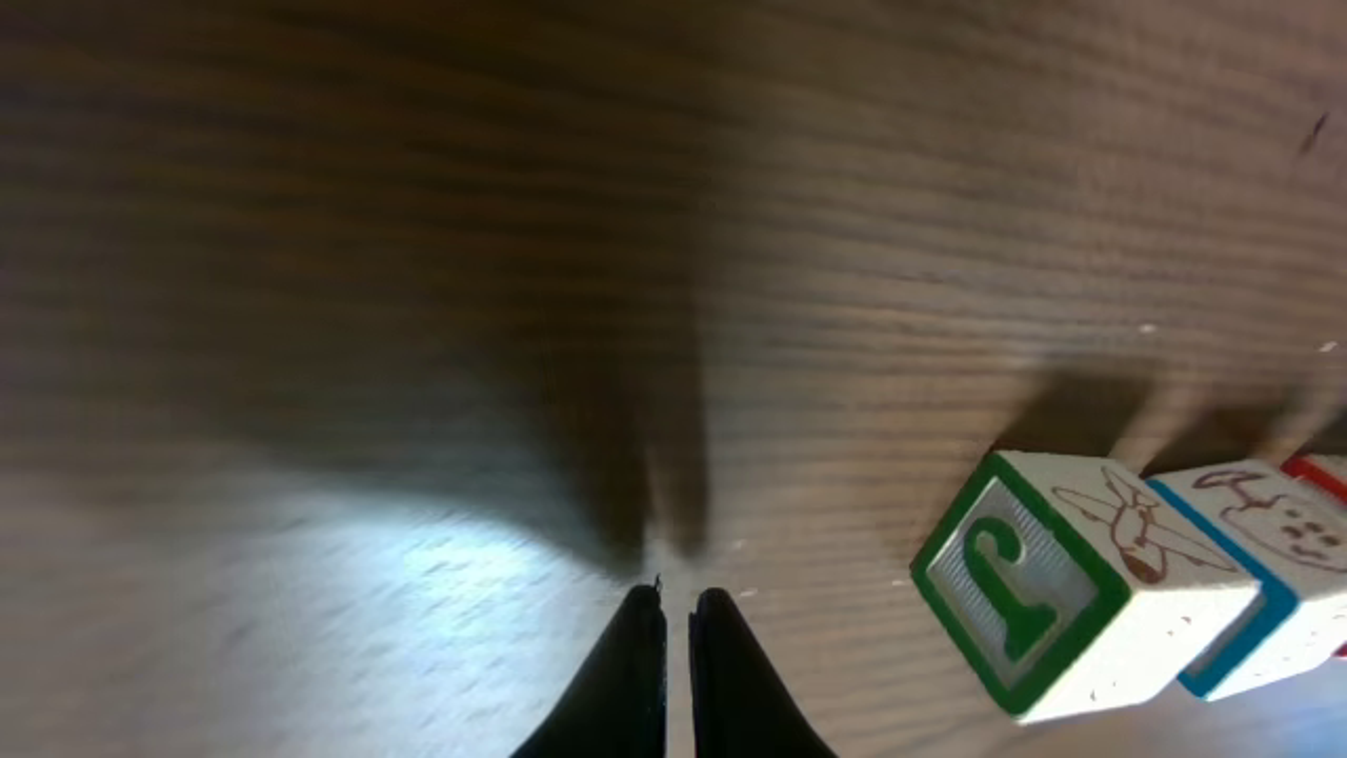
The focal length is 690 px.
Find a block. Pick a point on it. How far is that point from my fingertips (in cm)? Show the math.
Where the fingertips would meet: pixel (672, 622), depth ~ 9.5 cm
Block: pixel (1082, 590), depth ~ 9.3 cm
Ahead = object depth - fingertip depth = 9.3 - 9.5 = -0.2 cm
Right of the fingertips ~ 5.6 cm
Down from the fingertips ~ -0.5 cm
Total distance = sqrt(ahead**2 + right**2 + down**2) = sqrt((-0.2)**2 + 5.6**2 + (-0.5)**2) = 5.6 cm
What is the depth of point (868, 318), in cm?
8.6
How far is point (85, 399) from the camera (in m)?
0.06
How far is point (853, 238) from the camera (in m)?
0.08
